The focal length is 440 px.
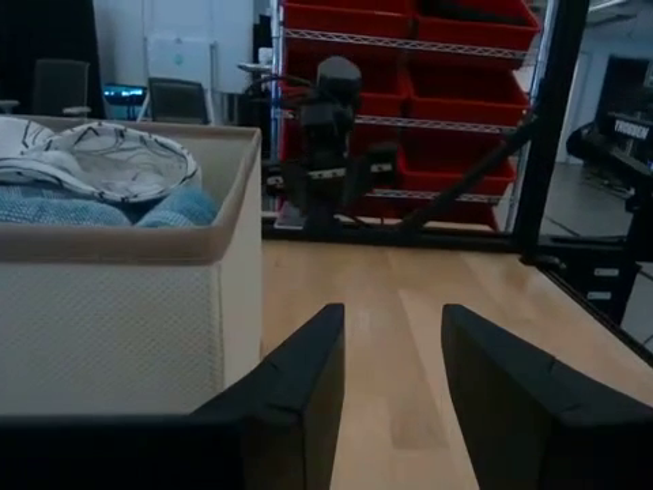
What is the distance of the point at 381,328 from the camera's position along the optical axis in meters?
0.470

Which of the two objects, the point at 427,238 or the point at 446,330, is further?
the point at 427,238

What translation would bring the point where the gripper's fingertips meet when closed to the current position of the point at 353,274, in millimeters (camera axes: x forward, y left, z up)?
(510, -20, -21)

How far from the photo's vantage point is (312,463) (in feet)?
0.216

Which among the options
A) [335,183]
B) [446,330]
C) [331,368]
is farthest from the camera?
[335,183]

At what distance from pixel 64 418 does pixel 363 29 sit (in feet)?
2.677

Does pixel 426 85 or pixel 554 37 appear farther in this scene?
pixel 426 85

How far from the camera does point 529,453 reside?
0.064m

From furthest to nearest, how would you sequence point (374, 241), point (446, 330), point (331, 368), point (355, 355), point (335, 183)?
point (374, 241) → point (335, 183) → point (355, 355) → point (446, 330) → point (331, 368)

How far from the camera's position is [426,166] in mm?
815

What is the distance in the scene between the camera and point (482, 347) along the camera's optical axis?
0.260ft

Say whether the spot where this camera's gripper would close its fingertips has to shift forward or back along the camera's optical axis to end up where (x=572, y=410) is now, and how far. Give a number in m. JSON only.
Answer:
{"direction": "back", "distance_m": 0.052}

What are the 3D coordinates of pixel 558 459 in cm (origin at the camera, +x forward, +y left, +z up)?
(5.6, -3.1, -2.9)

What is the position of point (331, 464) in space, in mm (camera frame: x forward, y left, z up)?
(85, -1, -43)

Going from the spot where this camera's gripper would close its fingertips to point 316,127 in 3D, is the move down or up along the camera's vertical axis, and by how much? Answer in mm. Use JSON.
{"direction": "up", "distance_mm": 168}

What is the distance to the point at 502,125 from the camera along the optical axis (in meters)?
0.761

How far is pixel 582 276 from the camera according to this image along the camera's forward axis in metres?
0.754

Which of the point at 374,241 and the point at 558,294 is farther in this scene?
the point at 374,241

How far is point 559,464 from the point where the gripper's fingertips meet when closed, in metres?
0.055

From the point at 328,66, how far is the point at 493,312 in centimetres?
38.3

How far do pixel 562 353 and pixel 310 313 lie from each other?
273 mm

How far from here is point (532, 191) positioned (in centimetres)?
71.6

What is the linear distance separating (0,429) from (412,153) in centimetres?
81.5

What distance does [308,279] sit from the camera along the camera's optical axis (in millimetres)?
589

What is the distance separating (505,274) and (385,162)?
26.0 centimetres

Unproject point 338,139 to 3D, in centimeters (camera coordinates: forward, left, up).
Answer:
(57.4, -1.6, 13.7)

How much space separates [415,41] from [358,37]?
0.100m
